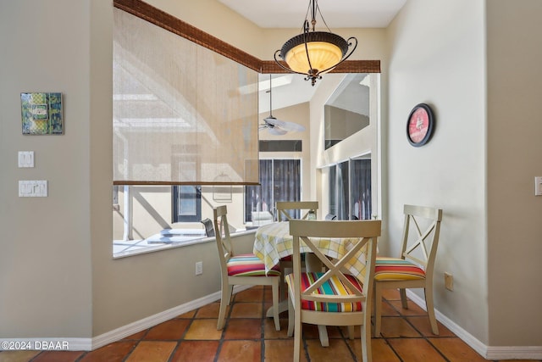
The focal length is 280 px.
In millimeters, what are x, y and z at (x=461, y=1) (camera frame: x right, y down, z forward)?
(1446, -1365, 2094)

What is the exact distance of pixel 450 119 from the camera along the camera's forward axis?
222cm

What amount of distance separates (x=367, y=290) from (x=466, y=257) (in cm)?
101

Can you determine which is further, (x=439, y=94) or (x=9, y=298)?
(x=439, y=94)

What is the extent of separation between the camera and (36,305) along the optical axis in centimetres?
195

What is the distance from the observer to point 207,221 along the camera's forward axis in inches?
114

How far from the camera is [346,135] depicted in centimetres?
434

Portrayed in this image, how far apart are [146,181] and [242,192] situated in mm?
1267

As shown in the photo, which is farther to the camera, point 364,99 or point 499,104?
point 364,99

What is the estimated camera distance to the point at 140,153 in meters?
2.30

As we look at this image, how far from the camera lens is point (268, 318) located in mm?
2381

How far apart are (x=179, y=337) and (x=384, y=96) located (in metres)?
3.23

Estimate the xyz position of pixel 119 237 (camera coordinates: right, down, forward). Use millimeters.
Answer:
(-1247, 468, 2271)

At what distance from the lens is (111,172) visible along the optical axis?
2074 mm

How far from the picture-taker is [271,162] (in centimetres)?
452

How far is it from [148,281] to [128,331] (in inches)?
15.0

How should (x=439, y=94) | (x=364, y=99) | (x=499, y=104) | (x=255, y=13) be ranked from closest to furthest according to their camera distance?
(x=499, y=104) < (x=439, y=94) < (x=255, y=13) < (x=364, y=99)

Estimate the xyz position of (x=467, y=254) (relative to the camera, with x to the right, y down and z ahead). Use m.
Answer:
(1.45, 0.54, 2.02)

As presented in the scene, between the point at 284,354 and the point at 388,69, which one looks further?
the point at 388,69

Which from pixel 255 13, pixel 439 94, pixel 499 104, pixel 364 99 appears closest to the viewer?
pixel 499 104

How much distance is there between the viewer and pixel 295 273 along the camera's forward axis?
5.24ft

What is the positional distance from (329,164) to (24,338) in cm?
445

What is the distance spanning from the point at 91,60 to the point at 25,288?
168cm
